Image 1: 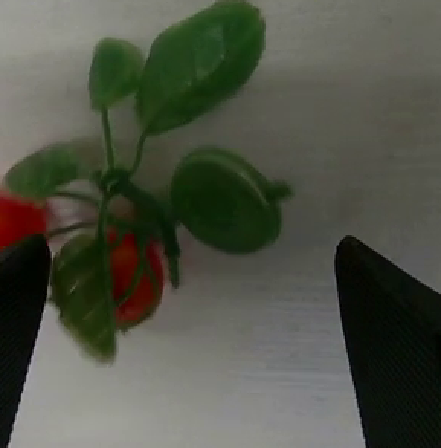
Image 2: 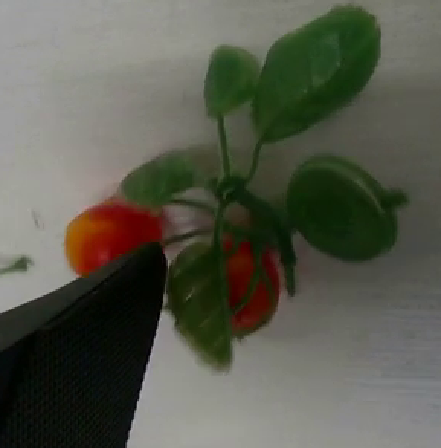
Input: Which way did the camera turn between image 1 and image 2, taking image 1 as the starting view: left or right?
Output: left
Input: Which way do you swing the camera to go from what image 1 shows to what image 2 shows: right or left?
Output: left
